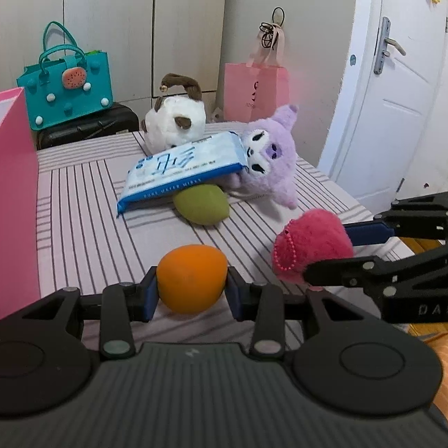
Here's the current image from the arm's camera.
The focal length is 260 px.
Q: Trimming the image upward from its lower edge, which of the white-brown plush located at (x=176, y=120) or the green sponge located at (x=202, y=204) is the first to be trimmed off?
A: The green sponge.
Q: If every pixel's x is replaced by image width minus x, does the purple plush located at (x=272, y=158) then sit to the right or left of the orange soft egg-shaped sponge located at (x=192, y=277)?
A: Left.
